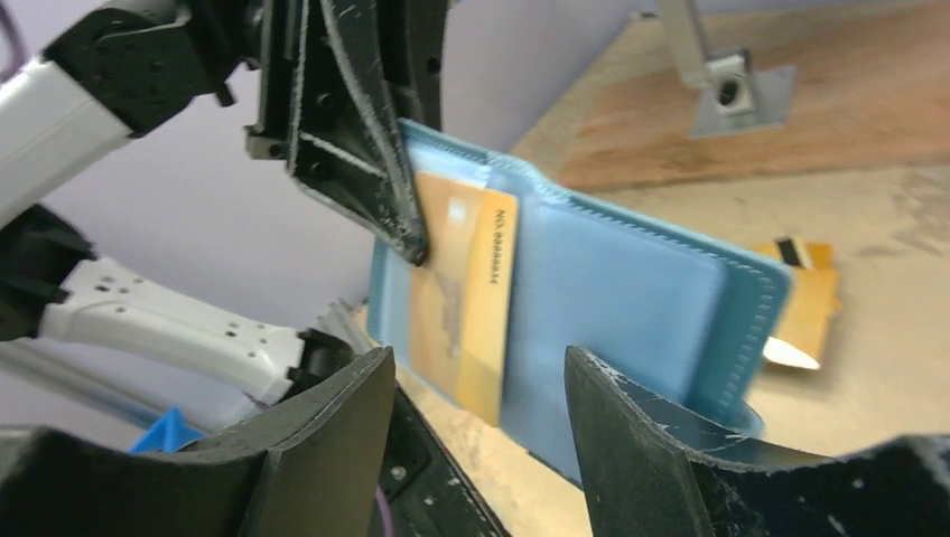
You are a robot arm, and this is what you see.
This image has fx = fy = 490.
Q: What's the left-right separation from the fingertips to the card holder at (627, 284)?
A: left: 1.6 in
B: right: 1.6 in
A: B
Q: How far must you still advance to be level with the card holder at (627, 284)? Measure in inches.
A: 0.2 in
